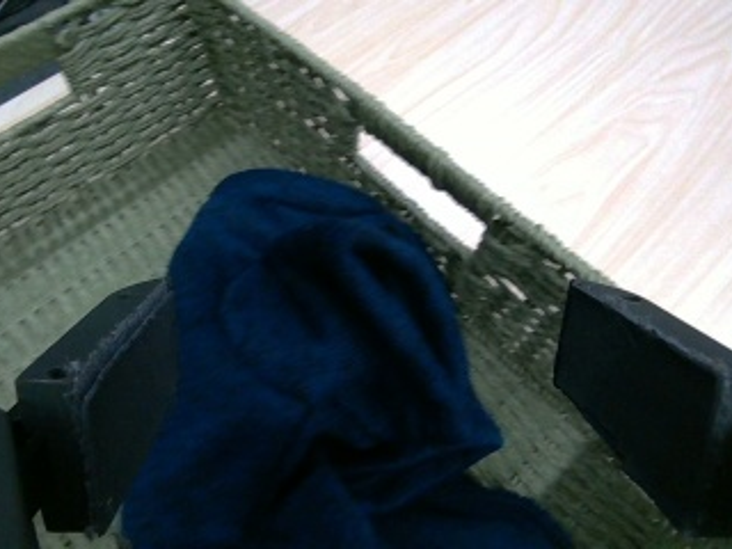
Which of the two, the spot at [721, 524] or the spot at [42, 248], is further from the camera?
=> It would be the spot at [42, 248].
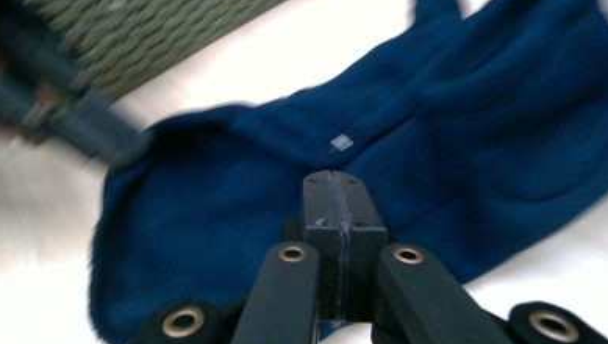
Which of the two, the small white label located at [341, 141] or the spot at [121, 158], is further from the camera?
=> It would be the small white label located at [341, 141].
